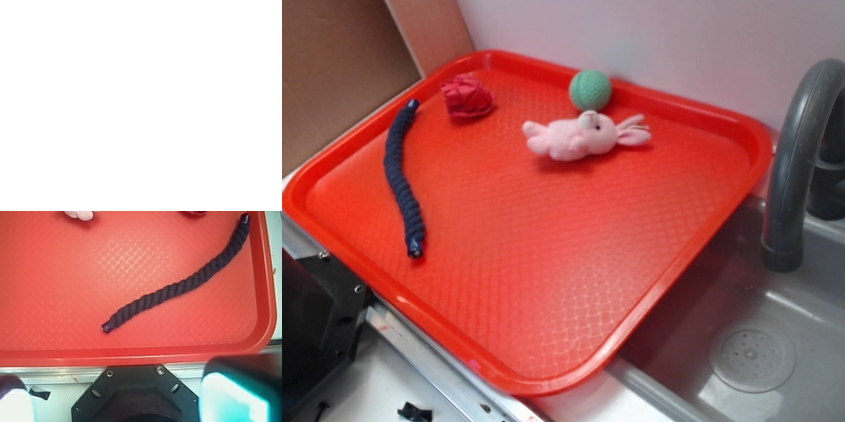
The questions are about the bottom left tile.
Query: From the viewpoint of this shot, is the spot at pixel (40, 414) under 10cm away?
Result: No.
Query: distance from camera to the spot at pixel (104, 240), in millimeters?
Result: 294mm.
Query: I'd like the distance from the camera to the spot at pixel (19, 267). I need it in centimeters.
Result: 27.9cm.
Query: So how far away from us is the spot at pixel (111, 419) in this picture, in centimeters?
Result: 21.8cm.
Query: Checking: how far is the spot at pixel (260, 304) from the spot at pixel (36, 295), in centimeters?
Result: 30.3cm.
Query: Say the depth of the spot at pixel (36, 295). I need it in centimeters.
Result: 28.1cm.
